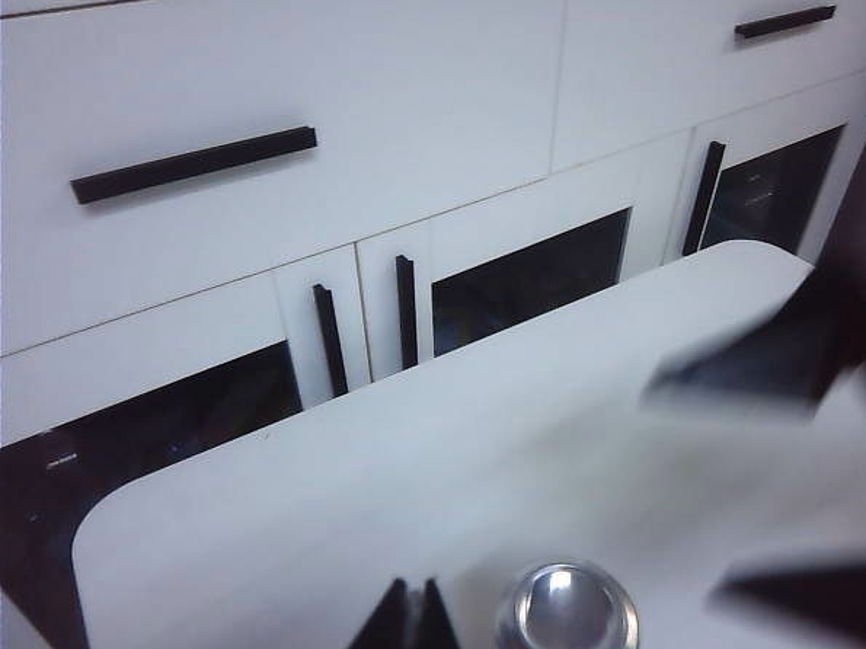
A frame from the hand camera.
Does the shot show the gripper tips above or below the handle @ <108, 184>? below
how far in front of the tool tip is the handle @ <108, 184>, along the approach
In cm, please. 30.4 cm
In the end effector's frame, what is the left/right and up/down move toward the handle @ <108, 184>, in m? left by 0.203 m, then down by 0.027 m
